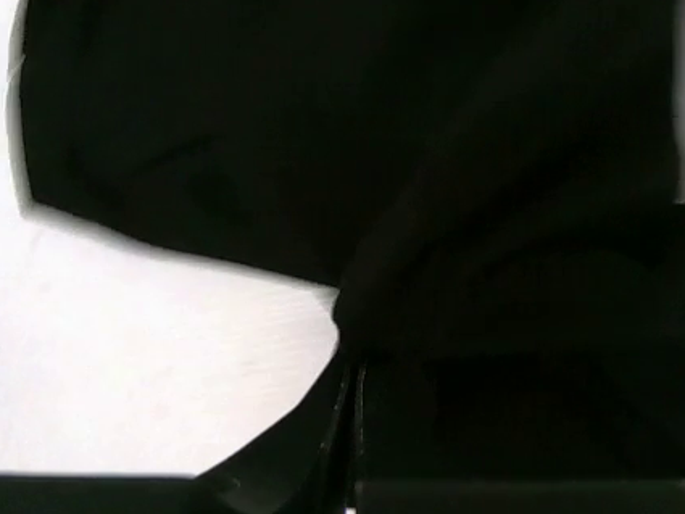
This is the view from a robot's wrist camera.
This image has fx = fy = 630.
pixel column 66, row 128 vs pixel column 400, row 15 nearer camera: pixel column 400, row 15
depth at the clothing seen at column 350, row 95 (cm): 23
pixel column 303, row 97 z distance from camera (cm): 23
